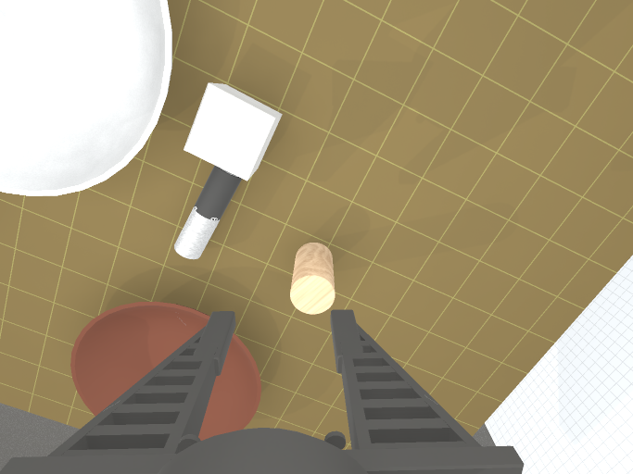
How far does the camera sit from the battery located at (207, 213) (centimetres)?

22.2

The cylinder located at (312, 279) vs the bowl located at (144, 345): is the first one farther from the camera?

No

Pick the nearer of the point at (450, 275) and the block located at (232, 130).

block located at (232, 130)

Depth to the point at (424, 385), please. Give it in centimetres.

29.5

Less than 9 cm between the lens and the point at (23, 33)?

No

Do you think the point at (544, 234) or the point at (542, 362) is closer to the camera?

point at (544, 234)

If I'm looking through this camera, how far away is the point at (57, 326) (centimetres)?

27.7

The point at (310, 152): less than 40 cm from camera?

Yes

